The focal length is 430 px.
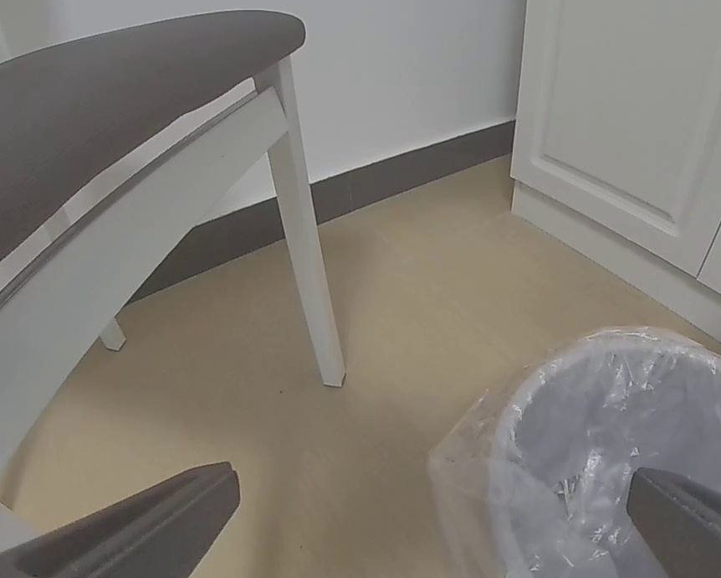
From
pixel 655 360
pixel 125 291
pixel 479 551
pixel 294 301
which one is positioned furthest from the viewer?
pixel 294 301

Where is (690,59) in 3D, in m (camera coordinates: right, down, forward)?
(0.409, -0.289, 0.401)

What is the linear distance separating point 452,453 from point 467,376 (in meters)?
0.30

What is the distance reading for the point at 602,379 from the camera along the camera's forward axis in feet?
0.91

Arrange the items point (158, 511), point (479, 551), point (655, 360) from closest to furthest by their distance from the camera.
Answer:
point (158, 511)
point (479, 551)
point (655, 360)

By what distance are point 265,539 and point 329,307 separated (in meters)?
0.27

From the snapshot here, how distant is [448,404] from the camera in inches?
21.15

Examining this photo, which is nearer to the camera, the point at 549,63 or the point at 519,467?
the point at 519,467

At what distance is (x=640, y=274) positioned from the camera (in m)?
0.63

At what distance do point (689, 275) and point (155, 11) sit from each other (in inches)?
34.25

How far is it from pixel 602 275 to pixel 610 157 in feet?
0.70

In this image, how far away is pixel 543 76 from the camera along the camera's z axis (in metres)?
0.62

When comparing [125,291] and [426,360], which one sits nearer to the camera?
[125,291]

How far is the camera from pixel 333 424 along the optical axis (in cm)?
53.5

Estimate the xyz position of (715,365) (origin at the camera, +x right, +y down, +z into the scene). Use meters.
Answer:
(0.256, 0.061, 0.249)

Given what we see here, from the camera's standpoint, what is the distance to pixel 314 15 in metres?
0.63

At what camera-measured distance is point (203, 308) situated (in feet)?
2.35

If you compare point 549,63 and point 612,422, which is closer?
point 612,422

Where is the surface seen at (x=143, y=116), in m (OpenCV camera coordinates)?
(-0.086, -0.065, 0.154)

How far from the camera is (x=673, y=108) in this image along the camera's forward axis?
1.482ft

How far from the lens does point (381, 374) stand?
1.919ft

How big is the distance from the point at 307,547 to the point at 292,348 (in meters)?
0.29

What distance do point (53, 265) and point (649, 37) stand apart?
0.66 meters
